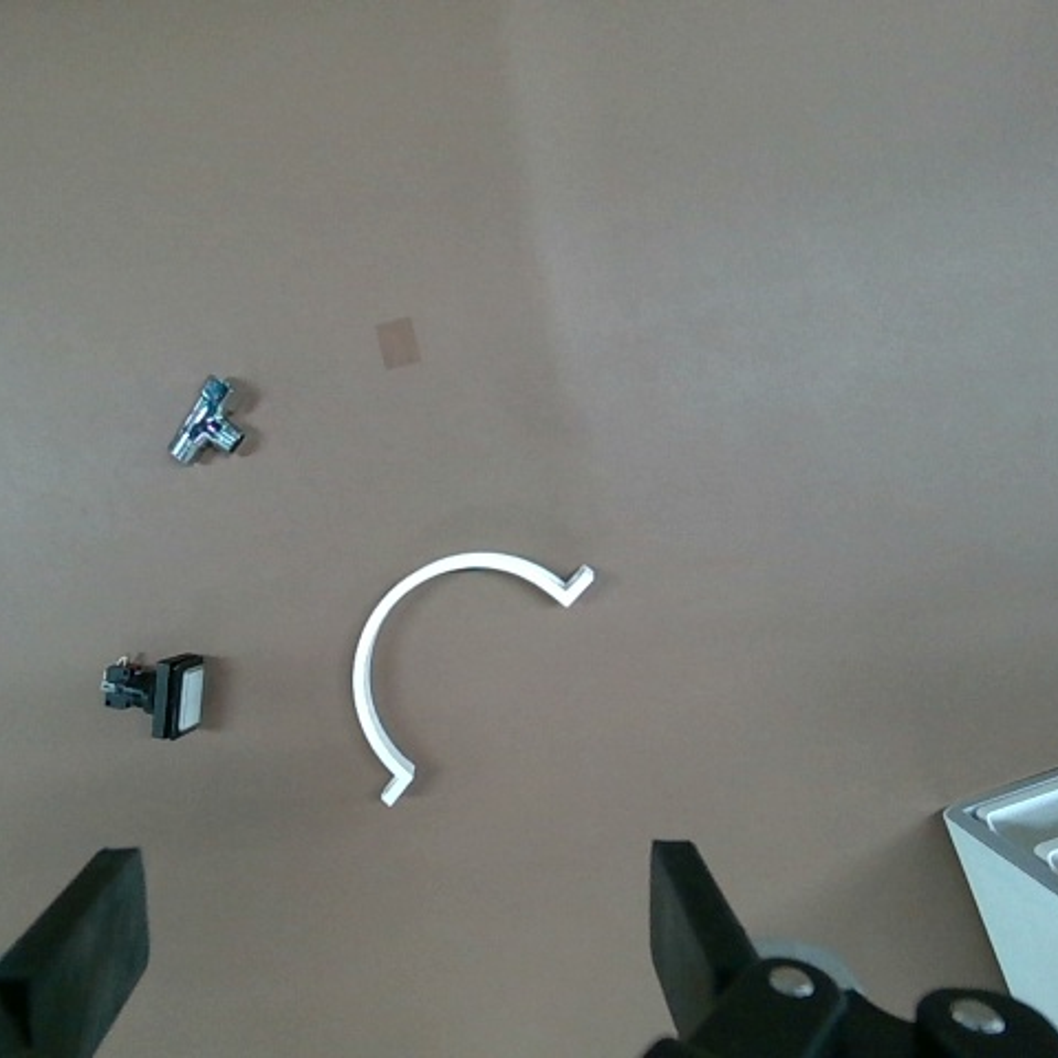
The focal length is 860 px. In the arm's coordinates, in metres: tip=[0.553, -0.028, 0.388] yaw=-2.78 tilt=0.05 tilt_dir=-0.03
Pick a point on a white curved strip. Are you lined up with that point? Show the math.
White curved strip: pixel (565, 594)
Spot straight below the gripper: (468, 591)
Offset right in the image ~ 0.062 m
Offset up in the image ~ 0.000 m
Image right, in the arm's axes = (cos(yaw), sin(yaw)) = (cos(-2.78), sin(-2.78)) = (-0.935, -0.354)
Image up, in the arm's axes = (-sin(yaw), cos(yaw)) = (0.354, -0.935)
Move = offset right * image right + offset up * image up = 0.062 * (-0.935, -0.354) + 0.000 * (0.354, -0.935) = (-0.058, -0.022) m
Target = tip + move = (0.553, -0.028) + (-0.058, -0.022) = (0.495, -0.050) m
Distance to move = sqrt((-0.058)**2 + (-0.022)**2) = 0.062 m
Lined up (within 0.02 m)? 0.062 >= 0.02, so no
